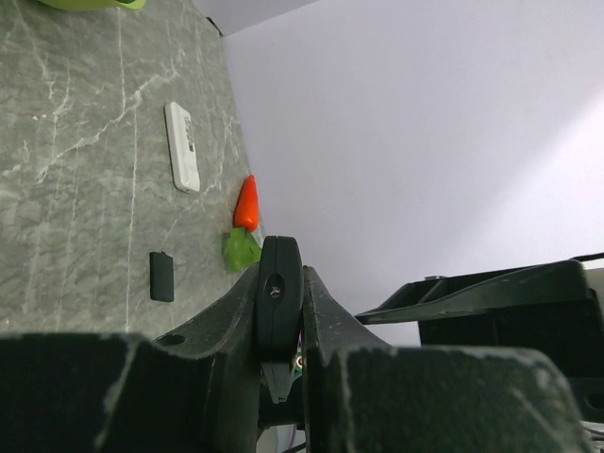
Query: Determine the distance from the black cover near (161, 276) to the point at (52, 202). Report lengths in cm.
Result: The distance is about 15.0 cm.
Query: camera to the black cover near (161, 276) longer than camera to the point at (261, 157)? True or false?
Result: false
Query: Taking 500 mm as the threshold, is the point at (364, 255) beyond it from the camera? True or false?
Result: true
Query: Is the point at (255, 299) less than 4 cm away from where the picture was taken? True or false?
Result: false
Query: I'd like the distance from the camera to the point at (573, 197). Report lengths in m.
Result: It's roughly 0.719 m from the lens.
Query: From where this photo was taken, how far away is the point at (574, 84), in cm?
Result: Roughly 70.9 cm from the viewpoint.
